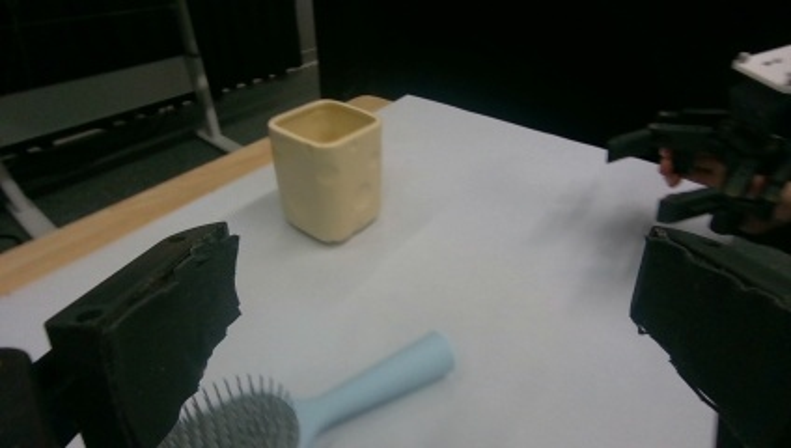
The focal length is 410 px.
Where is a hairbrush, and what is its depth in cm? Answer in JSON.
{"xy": [243, 413], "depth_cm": 23.8}
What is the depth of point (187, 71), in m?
1.688
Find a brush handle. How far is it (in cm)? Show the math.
Location: (418, 364)
Edge pixels: (301, 425), (450, 347)
Size in the image = sqrt((450 - 301)^2 + (425 - 347)^2) = 168 px
True size: about 10.8 cm
Depth = focal length * true size / size in the image = 410 * 10.8 / 168 = 26.4 cm
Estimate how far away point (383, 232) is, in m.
0.418
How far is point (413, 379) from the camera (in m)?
0.269
